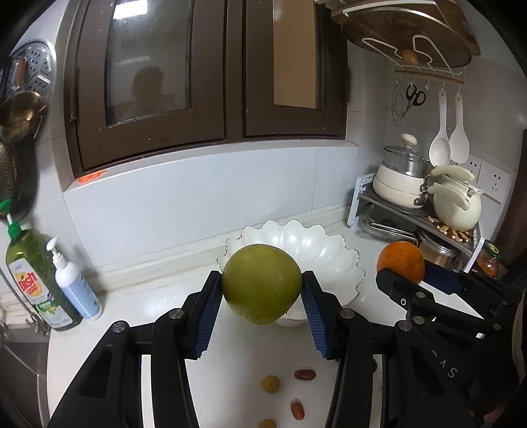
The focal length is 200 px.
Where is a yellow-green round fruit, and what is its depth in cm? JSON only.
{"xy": [260, 278], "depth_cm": 9.9}
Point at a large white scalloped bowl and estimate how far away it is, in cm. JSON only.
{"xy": [315, 252], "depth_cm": 46.4}
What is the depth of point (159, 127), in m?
0.35
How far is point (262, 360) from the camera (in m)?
0.27
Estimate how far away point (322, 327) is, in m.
0.07
